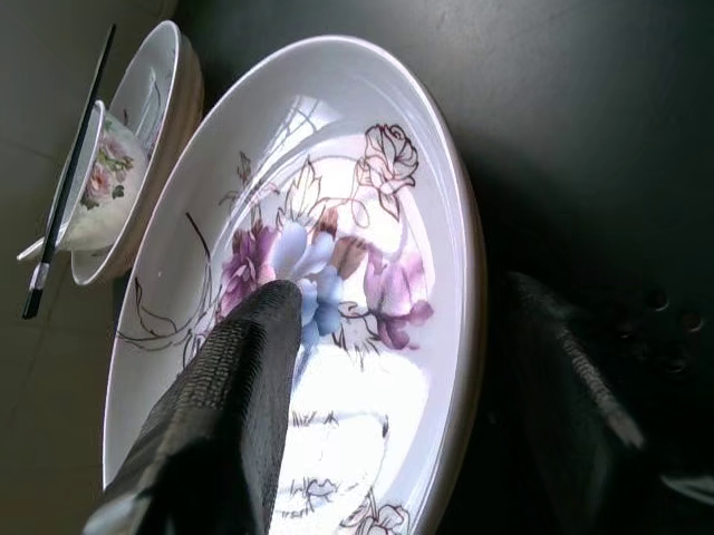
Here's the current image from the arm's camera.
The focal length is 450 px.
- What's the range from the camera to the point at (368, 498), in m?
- Approximately 0.120 meters.
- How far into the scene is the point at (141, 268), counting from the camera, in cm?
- The depth is 22.4 centimeters.
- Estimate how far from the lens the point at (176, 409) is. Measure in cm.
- 6.1 centimeters from the camera.
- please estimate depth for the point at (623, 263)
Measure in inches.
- It's about 3.8 inches away.
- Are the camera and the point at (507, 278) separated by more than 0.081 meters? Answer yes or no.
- yes
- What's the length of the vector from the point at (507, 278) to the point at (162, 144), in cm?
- I get 23.9 centimeters.
